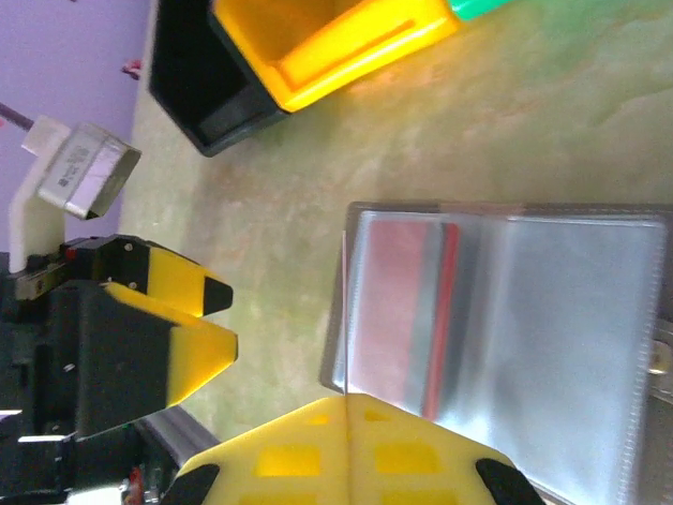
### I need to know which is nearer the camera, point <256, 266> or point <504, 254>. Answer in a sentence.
Out of point <256, 266> and point <504, 254>, closest to the camera is point <504, 254>.

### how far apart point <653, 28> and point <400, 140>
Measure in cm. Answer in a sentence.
The straight-line distance between point <653, 28> and point <400, 140> is 11.1 centimeters.

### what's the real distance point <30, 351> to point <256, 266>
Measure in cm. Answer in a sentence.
A string stretched from point <30, 351> to point <256, 266> would measure 16.4 centimeters.

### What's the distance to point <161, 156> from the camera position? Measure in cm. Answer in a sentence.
In camera coordinates, point <161, 156> has a depth of 52.9 centimeters.

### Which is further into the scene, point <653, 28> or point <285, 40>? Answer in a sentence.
In terms of distance to the camera, between point <653, 28> and point <285, 40> the larger belongs to point <285, 40>.

